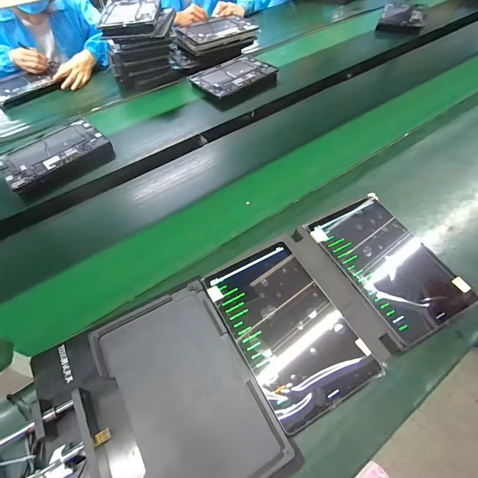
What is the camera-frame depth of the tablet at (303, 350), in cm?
45.8
